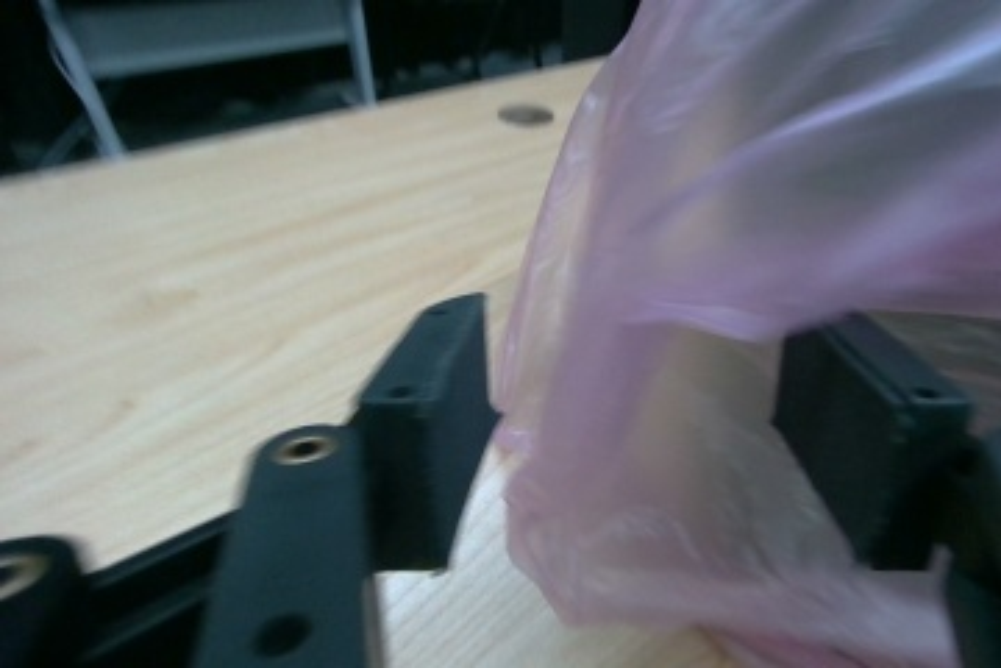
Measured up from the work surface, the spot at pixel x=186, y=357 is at 0 mm.
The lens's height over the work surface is 201 mm.
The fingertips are 122 mm off the work surface.
